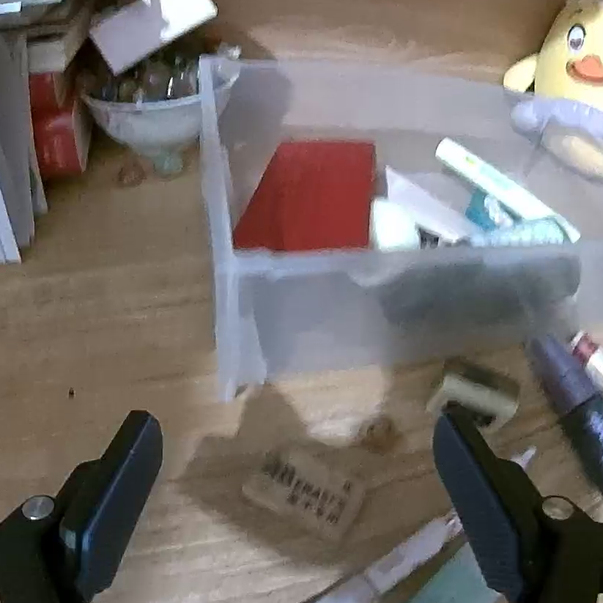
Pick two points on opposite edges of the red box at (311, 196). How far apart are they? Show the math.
True size ≈ 5.6 cm
Edge pixels: (252, 196), (374, 196)
Size in the image = 374 - 252 = 122 px
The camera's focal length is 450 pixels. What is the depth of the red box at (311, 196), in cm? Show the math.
Distance = focal length × true size / size in the image = 450 × 5.6 / 122 = 20.7 cm
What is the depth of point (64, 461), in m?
0.15
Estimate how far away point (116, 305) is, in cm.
20.3
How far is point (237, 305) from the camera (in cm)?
13.3
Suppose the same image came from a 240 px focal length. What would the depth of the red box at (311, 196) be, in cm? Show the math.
Distance = focal length × true size / size in the image = 240 × 5.6 / 122 = 11.0 cm
